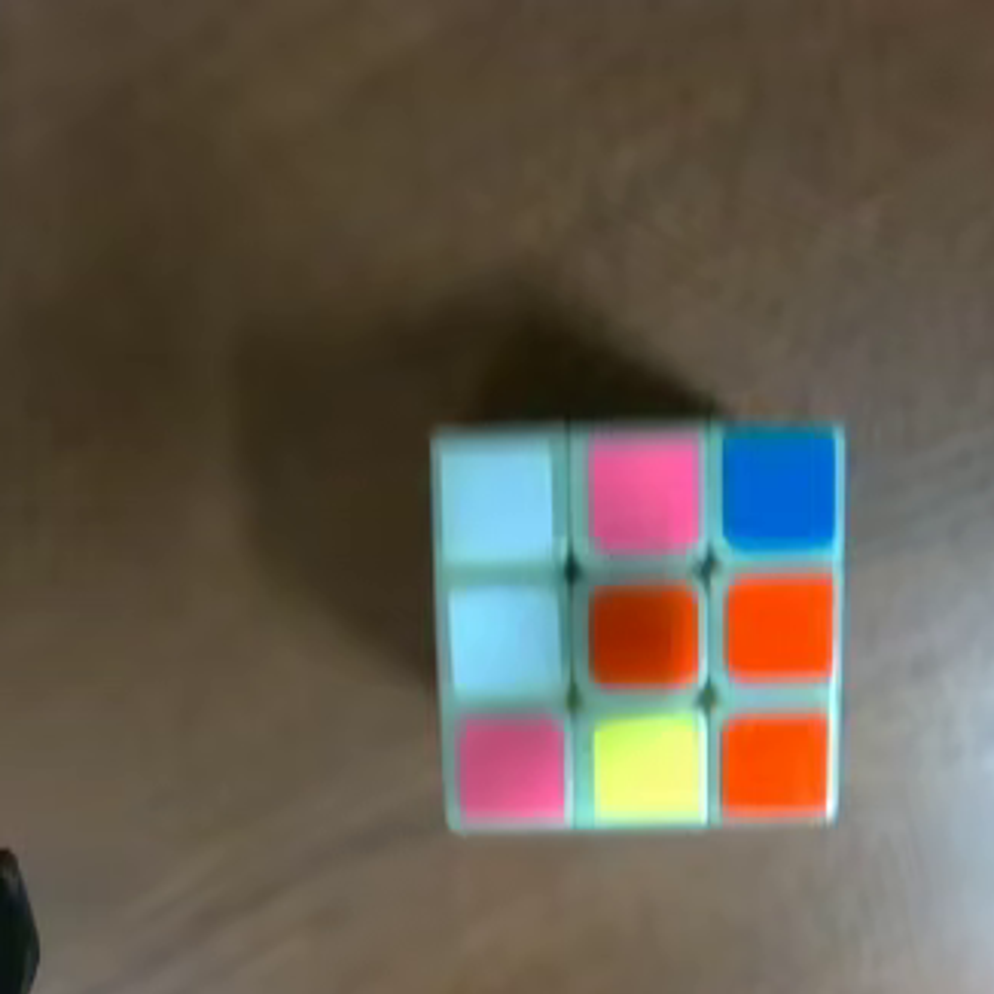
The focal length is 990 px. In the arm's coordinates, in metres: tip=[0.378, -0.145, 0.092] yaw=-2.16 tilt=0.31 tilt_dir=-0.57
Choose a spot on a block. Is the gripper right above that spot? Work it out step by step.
Block: at (647, 745)
Where the gripper would land: (508, 754)
Error right in the image ~ 0.020 m
Error up in the image ~ 0.001 m
Image right, in the arm's axes = (cos(yaw), sin(yaw)) = (cos(-2.16), sin(-2.16)) = (-0.556, -0.831)
Image up, in the arm's axes = (-sin(yaw), cos(yaw)) = (0.831, -0.556)
Move = error right * image right + error up * image up = 0.020 * (-0.556, -0.831) + 0.001 * (0.831, -0.556) = (-0.010, -0.017) m
New position = tip + move = (0.378, -0.145) + (-0.010, -0.017) = (0.368, -0.162) m
Length of the move = sqrt((-0.010)**2 + (-0.017)**2) = 0.01972 m
Lined up (within 0.02 m)? 0.01972 < 0.02, so yes
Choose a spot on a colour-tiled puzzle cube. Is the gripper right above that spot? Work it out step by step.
Colour-tiled puzzle cube: at (641, 568)
Where the gripper would land: (508, 754)
Error right in the image ~ 0.018 m
Error up in the image ~ 0.027 m
Image right, in the arm's axes = (cos(yaw), sin(yaw)) = (cos(-2.16), sin(-2.16)) = (-0.556, -0.831)
Image up, in the arm's axes = (-sin(yaw), cos(yaw)) = (0.831, -0.556)
Move = error right * image right + error up * image up = 0.018 * (-0.556, -0.831) + 0.027 * (0.831, -0.556) = (0.012, -0.030) m
New position = tip + move = (0.378, -0.145) + (0.012, -0.030) = (0.390, -0.175) m
Length of the move = sqrt(0.012**2 + (-0.030)**2) = 0.032 m
Lined up (within 0.02 m)? 0.032 >= 0.02, so no
